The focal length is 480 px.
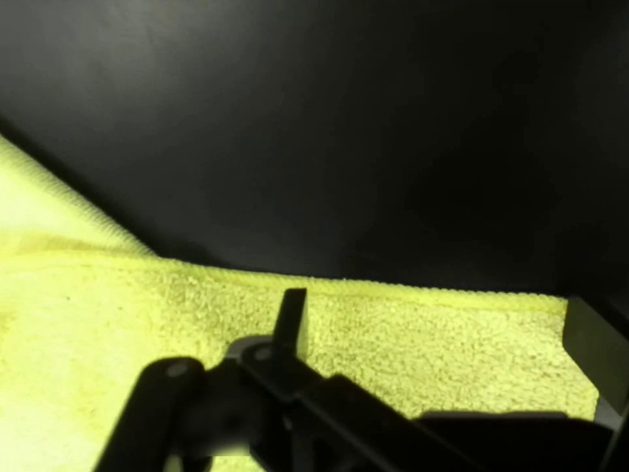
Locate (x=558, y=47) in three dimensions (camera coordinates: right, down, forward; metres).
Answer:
(0.077, -0.060, 0.148)

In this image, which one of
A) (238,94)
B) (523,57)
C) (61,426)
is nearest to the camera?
(523,57)

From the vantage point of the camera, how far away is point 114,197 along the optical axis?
0.20 meters

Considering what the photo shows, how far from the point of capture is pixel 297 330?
0.425ft

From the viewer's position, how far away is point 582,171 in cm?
15.1

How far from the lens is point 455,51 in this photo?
6.12 inches

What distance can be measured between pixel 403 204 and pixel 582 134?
62mm

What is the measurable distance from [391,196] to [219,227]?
0.07m

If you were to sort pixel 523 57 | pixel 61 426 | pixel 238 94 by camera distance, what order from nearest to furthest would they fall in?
1. pixel 523 57
2. pixel 238 94
3. pixel 61 426

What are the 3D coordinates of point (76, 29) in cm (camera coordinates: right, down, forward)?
(-8.9, -7.8, 18.8)

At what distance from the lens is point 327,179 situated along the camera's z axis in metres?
0.17

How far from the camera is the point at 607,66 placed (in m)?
0.14

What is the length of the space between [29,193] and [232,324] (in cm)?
9.5

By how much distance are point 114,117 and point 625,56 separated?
0.18 m

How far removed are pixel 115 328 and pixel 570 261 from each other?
0.17 m

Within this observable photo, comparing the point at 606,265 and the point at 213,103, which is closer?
the point at 606,265

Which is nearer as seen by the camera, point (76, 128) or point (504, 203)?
point (504, 203)

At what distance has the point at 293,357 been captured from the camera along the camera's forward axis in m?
0.11

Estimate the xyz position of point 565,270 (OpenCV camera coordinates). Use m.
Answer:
(0.084, 0.012, 0.156)

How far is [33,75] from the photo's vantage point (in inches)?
7.71

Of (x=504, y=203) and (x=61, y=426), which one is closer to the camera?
(x=504, y=203)

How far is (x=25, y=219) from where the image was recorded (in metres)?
0.20

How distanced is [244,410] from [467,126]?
0.11 metres
